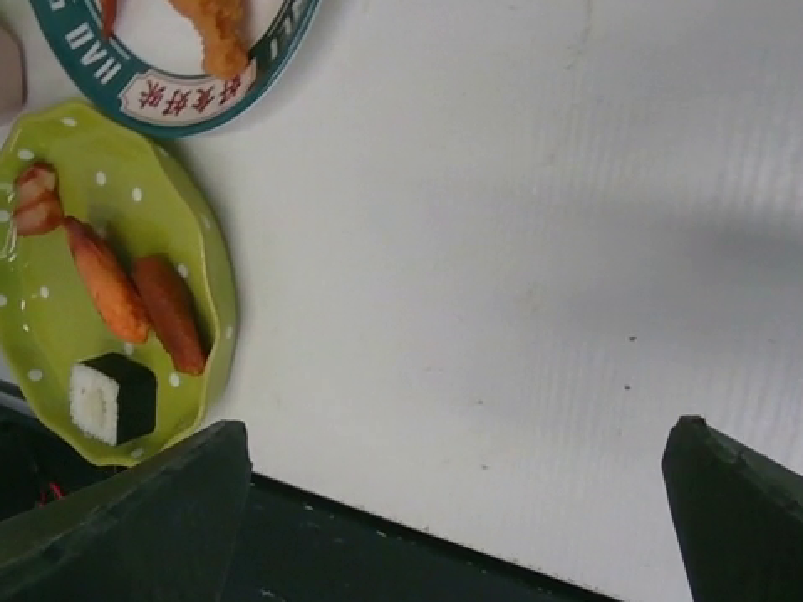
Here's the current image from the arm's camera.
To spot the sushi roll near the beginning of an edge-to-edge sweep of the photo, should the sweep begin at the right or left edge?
Left.
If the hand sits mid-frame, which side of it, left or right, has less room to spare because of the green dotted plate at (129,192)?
Left.
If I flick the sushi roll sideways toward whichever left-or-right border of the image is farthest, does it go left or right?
Right.
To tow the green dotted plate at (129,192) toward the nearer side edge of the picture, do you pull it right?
No.
